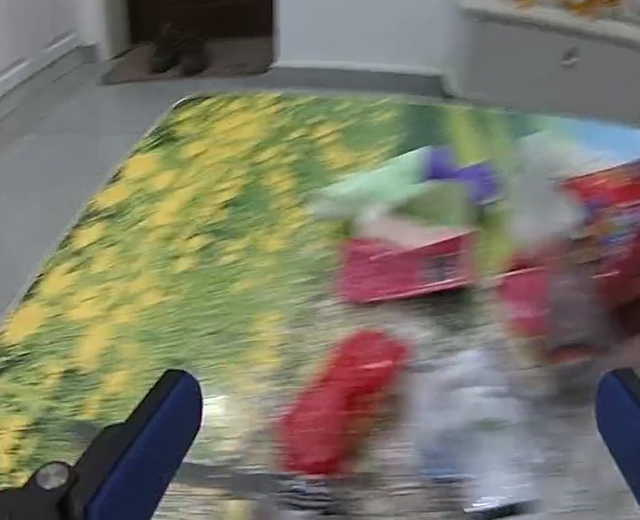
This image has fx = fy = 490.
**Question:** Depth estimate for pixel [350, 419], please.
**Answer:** roughly 19.0 cm

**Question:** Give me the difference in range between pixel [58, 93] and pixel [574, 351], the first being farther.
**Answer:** roughly 163.0 cm

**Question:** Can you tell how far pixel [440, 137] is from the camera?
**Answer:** roughly 39.8 cm

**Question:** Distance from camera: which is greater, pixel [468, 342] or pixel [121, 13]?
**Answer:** pixel [121, 13]

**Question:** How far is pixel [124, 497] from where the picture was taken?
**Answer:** roughly 7.5 cm

